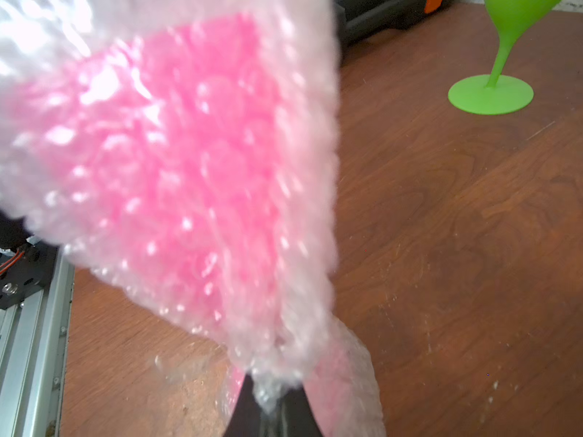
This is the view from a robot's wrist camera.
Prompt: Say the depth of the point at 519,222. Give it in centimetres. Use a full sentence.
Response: Relative to the camera, the point at 519,222 sits at a depth of 18.3 centimetres.

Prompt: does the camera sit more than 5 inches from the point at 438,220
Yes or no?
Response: Yes.

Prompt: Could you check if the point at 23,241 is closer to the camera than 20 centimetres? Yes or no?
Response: No.

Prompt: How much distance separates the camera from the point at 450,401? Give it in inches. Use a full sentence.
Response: In camera coordinates, the point at 450,401 has a depth of 5.4 inches.

